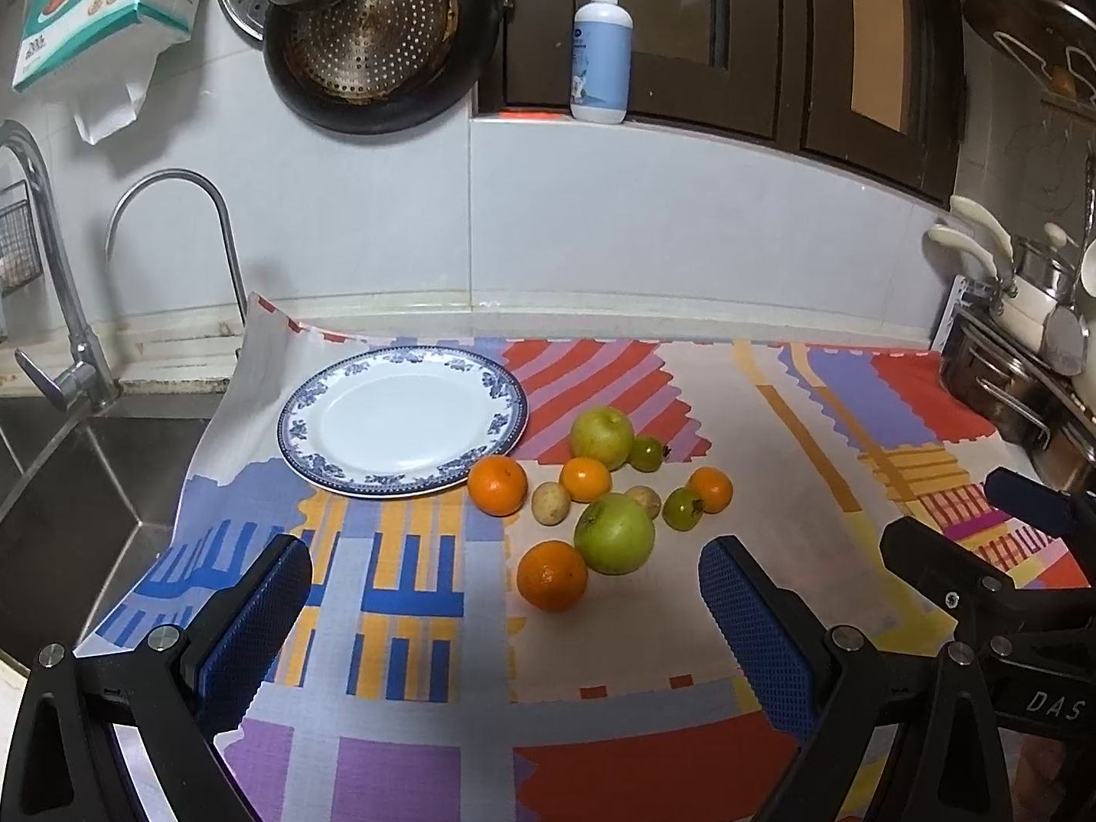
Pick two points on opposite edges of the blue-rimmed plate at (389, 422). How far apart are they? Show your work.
True span ≈ 21.7 cm
Edge pixels: (278, 439), (526, 403)
Span in the image = √((526 - 278)² + (439 - 403)²) = 251 px
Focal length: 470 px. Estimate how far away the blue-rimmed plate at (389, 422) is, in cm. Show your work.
Distance from the camera = focal length · true span / span in the image = 470 · 21.7 / 251 = 40.6 cm
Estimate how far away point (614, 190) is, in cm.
43.9
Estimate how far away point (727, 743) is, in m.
0.180
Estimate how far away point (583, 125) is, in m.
0.400
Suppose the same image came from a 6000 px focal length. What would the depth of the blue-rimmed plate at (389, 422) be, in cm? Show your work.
Distance from the camera = focal length · true span / span in the image = 6000 · 21.7 / 251 = 518.7 cm
